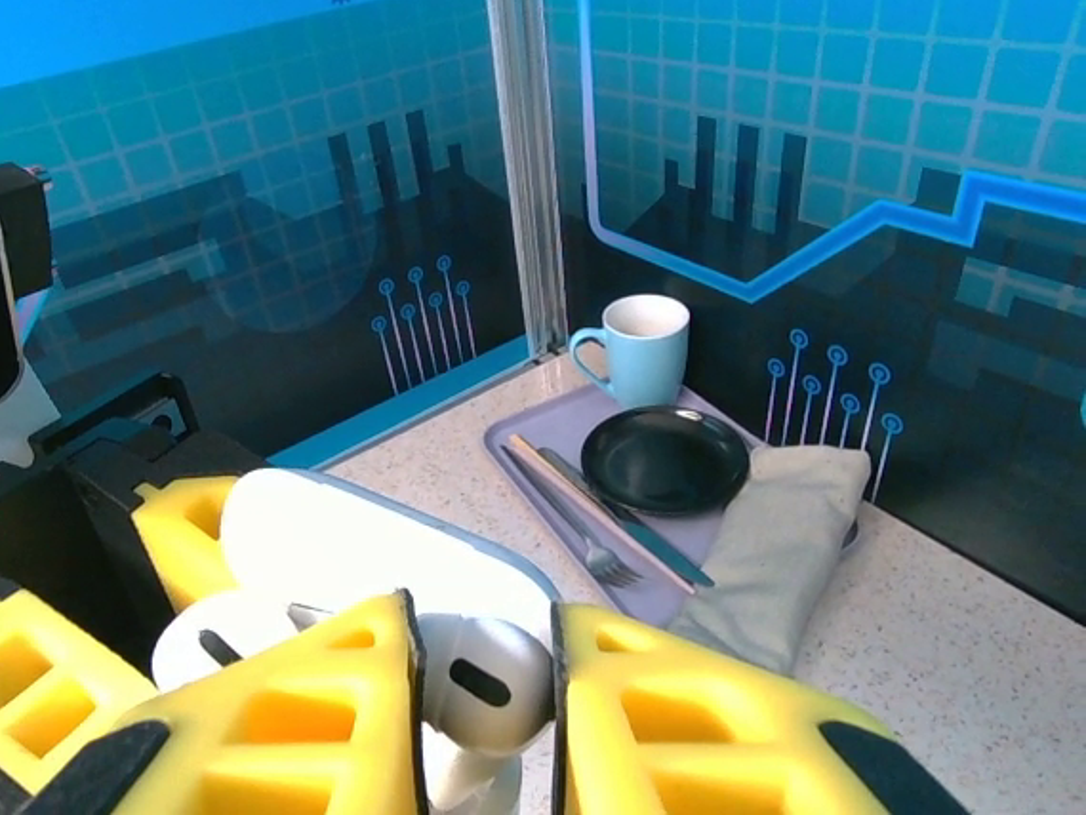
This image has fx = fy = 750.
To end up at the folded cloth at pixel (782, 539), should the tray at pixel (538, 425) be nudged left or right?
Right

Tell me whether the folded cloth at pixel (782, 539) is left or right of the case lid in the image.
Right

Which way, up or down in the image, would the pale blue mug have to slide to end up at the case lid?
Down

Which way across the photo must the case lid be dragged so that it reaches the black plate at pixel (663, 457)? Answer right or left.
Right

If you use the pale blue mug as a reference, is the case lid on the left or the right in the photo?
Left

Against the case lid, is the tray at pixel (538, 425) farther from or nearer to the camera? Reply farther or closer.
Farther

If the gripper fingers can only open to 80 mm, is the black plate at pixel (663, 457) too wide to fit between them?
Yes

